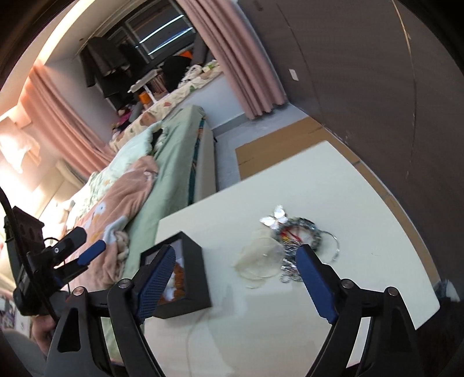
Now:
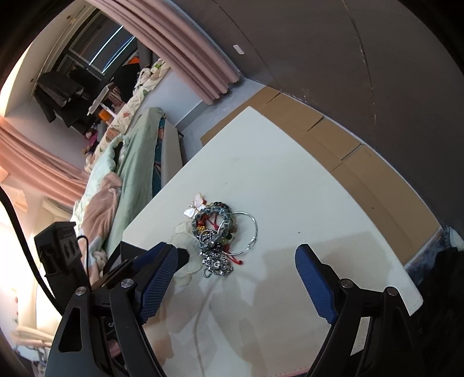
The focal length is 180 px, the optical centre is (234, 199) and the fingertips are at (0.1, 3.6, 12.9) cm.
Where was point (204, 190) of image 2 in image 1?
[283, 203]
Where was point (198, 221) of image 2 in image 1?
[282, 231]
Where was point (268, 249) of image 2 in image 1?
[348, 264]
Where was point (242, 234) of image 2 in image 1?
[325, 249]
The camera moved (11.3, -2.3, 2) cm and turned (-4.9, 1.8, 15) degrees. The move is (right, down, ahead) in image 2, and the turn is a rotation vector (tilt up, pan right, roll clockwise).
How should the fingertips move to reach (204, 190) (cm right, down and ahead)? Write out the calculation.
In image 1: (283, 203)
Lens distortion: small
With the camera's turn undone = (283, 203) rotated by (4.9, -1.8, -15) degrees = (275, 176)
Shift in x = 275 − 204 = 71 px
Pixels from centre = 275 − 234 = 41 px
Depth = (focal length × move right − pixels from centre × move ahead) / shift = (180 × 11.3 − 41 × 2) / 71 = (2034 − 82) / 71 = 1952 / 71 = 27.5 cm
Right of the camera = (x − centre x) × depth / focal length = (204 − 234) × 27.5 / 180 = -4.6 cm
Down from the camera = (y − centre y) × depth / focal length = (190 − 199) × 27.5 / 180 = -1.4 cm
Offset = (right, down, depth) − fingertips = (-4.6, -1.4, 27.5) − (0.1, 3.6, 12.9) = (-4.7, -5.0, 14.6) cm
Would closing now pinch that exact spot? no
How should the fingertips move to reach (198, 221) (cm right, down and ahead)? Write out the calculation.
In image 1: (282, 231)
Lens distortion: small
With the camera's turn undone = (282, 231) rotated by (4.9, -1.8, -15) degrees = (280, 203)
Shift in x = 280 − 198 = 82 px
Pixels from centre = 280 − 234 = 46 px
Depth = (focal length × move right − pixels from centre × move ahead) / shift = (180 × 11.3 − 46 × 2) / 82 = (2034 − 92) / 82 = 1942 / 82 = 23.7 cm
Right of the camera ≈ -4.9 cm
Down from the camera ≈ 2.9 cm
Offset = (right, down, depth) − fingertips = (-4.9, 2.9, 23.7) − (0.1, 3.6, 12.9) = (-5.0, -0.7, 10.8) cm
Would closing now pinch that exact spot? no
